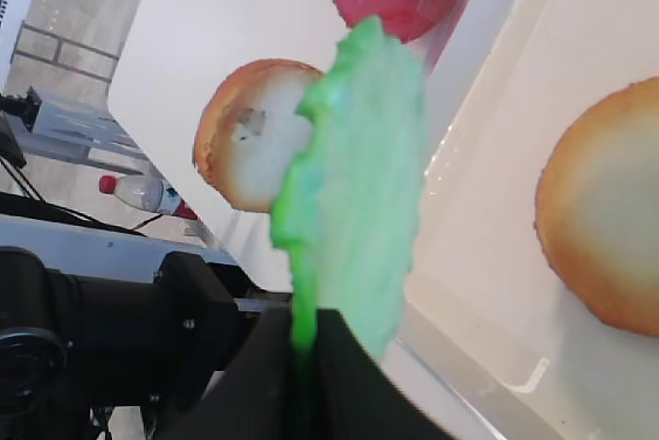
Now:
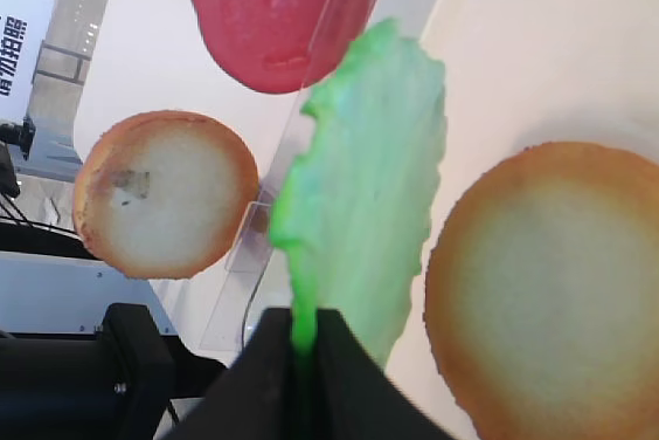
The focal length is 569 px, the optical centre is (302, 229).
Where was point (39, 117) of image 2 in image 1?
[40, 91]
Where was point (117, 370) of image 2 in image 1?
[182, 309]
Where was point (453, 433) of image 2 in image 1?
[553, 321]
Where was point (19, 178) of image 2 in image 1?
[21, 150]
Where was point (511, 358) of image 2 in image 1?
[620, 247]
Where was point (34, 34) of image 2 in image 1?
[14, 13]
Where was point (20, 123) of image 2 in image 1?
[24, 95]
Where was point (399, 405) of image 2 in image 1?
on the gripper
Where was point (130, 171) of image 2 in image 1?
[251, 109]
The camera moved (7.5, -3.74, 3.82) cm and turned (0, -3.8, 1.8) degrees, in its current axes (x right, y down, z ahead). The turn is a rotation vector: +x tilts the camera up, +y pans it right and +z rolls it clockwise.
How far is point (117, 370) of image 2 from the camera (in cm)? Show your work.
Same point in image 1: (182, 309)
Lens distortion: small
With the camera's turn undone = (182, 309) rotated by (0, 3.8, -1.8) degrees = (223, 311)
Shift in x = 223 - 117 = 106 px
Pixels from centre = 223 - 302 = -79 px
Depth = (focal length * move right - pixels from centre * move ahead) / shift = (569 * 7.5 - (-79) * 3.82) / 106 = (4267.5 - (-301.78)) / 106 = 4569.28 / 106 = 43.1 cm
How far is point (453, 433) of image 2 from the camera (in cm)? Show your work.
Same point in image 1: (553, 321)
Lens distortion: small
With the camera's turn undone = (553, 321) rotated by (0, 3.8, -1.8) degrees = (602, 315)
Shift in x = 602 - 453 = 149 px
Pixels from centre = 602 - 302 = 300 px
Depth = (focal length * move right - pixels from centre * move ahead) / shift = (569 * 7.5 - 300 * 3.82) / 149 = (4267.5 - 1146) / 149 = 3121.5 / 149 = 20.9 cm
